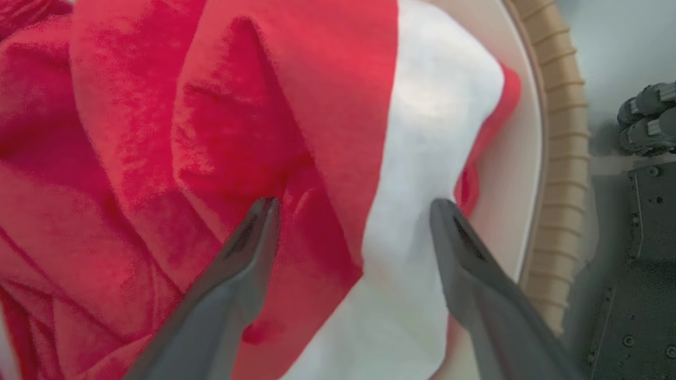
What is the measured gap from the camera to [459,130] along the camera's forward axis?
11.0 centimetres

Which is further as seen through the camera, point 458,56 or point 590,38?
point 590,38

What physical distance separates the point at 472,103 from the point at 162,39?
91mm

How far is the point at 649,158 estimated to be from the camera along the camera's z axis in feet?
1.166

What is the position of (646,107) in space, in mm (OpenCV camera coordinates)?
(265, -71, 320)

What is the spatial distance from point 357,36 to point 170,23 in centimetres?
5.4

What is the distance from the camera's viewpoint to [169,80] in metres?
0.114

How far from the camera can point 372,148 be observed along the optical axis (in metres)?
0.106

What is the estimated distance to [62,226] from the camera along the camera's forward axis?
112 mm

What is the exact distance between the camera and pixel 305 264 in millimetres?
115

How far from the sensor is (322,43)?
4.18 inches

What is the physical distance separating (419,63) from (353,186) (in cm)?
4.0

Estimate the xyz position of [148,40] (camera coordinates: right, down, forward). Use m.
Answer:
(-0.054, -0.043, 0.112)

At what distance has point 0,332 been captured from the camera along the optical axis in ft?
0.341

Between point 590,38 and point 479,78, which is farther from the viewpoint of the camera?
point 590,38

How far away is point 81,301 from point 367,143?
0.310ft
